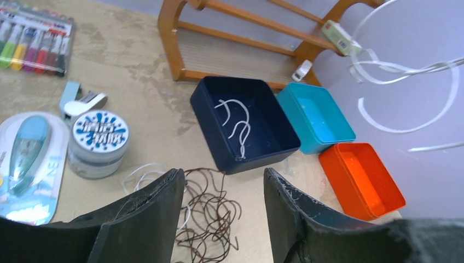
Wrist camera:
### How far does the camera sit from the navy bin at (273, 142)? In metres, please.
Around 0.536 m.

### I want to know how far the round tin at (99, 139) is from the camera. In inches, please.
The depth is 10.6 in.

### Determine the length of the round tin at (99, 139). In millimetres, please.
88 mm.

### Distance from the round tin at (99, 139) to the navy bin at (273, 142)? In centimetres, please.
I'd say 36.1 cm.

